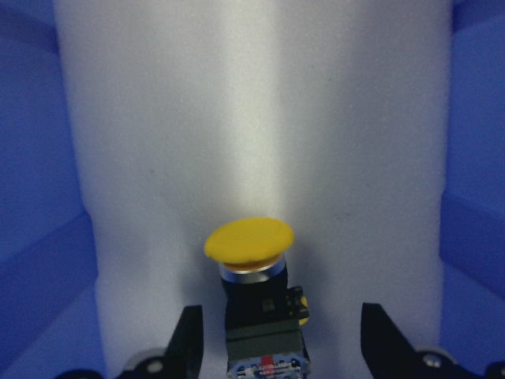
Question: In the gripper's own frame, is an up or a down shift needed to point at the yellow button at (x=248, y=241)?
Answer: up

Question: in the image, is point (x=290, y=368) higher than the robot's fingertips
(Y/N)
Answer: N

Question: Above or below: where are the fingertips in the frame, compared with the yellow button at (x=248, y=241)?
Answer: below

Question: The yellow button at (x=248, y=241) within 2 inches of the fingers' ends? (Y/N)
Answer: Y

